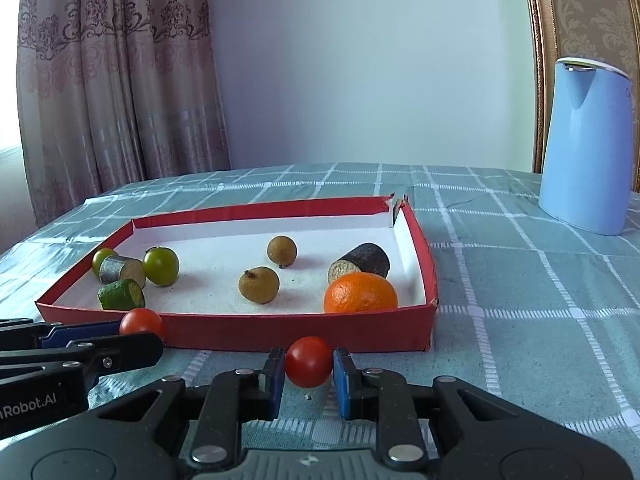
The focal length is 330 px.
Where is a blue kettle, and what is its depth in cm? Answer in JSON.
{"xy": [578, 154], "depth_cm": 30.6}
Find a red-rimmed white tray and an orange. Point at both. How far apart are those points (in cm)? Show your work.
Red-rimmed white tray: at (228, 322), depth ≈ 18.9 cm
Orange: at (355, 291), depth ≈ 19.3 cm
Difference in the image plane ≈ 7.6 cm
Depth difference = 19.3 − 18.9 = 0.4 cm
Distance = √(difference in the image plane² + depth difference²) = √(7.6² + 0.4²) = 7.6 cm
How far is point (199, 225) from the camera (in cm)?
36.8
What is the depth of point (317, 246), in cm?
32.7
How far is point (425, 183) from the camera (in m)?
0.50
